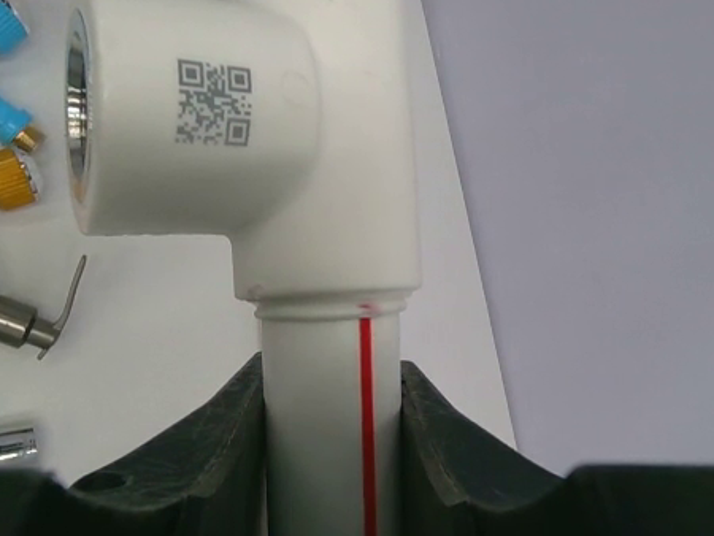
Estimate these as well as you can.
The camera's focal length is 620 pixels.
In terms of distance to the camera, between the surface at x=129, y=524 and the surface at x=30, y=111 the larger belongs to the surface at x=30, y=111.
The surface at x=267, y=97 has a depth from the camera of 9.0 cm.
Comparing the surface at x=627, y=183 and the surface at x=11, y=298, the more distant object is the surface at x=627, y=183.
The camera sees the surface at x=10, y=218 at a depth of 41.8 cm.
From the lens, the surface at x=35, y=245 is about 42.7 cm away.
